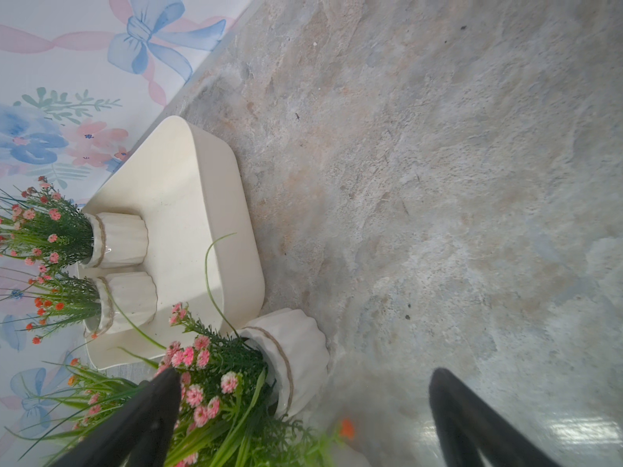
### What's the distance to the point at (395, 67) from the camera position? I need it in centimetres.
26.1 cm.

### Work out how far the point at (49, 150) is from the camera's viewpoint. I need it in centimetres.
45.0 cm.

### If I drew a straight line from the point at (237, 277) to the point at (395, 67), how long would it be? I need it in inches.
10.3 in.

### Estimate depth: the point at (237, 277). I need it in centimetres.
29.1 cm.

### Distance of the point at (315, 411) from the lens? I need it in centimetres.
30.1 cm.

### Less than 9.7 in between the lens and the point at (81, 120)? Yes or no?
No.

